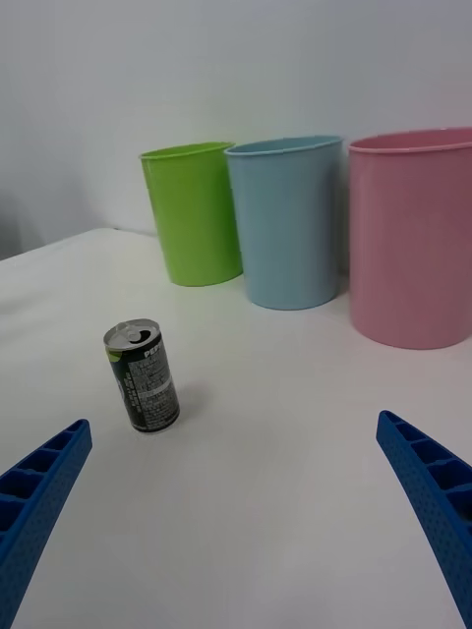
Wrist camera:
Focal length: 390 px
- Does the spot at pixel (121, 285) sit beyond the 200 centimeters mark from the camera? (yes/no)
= no
